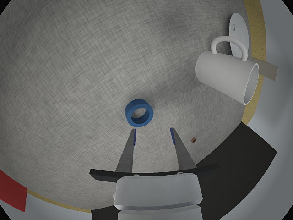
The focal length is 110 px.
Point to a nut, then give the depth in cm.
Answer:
(193, 139), 31.6 cm

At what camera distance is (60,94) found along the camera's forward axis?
0.430 ft

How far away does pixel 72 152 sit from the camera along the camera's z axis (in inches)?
7.46

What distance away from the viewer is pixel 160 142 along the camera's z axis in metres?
0.269

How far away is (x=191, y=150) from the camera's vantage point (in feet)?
1.224

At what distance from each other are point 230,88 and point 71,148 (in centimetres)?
31.8

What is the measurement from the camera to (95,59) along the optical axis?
0.129 m

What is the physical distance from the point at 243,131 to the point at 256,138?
4.12 inches

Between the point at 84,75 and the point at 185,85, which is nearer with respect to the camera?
the point at 84,75

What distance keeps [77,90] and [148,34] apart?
0.136 m

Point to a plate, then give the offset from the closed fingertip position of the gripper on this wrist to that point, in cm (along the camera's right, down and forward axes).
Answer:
[238, 33], offset (26.2, -24.8, 4.6)

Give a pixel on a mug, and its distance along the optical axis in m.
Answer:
[228, 71], 0.127 m

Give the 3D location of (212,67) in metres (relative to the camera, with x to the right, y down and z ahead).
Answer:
(0.115, -0.075, 0.155)

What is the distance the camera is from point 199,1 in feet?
0.387

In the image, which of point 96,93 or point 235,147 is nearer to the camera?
point 96,93

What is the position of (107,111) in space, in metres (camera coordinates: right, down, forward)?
(-0.066, 0.003, 0.176)

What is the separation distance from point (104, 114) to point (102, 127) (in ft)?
0.092

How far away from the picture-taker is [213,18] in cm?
14.5

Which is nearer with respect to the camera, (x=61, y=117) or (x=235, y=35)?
(x=61, y=117)

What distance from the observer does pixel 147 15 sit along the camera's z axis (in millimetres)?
119
